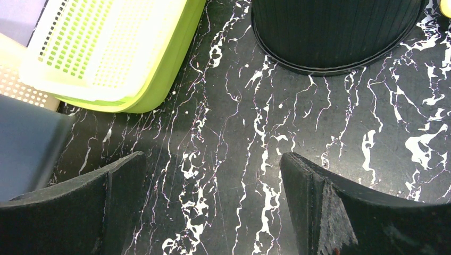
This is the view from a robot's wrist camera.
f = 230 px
| the ribbed black bin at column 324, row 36 offset from fingertips along pointing direction | 0.168 metres |
| lateral move to align with the ribbed black bin | 0.126 metres to the right |
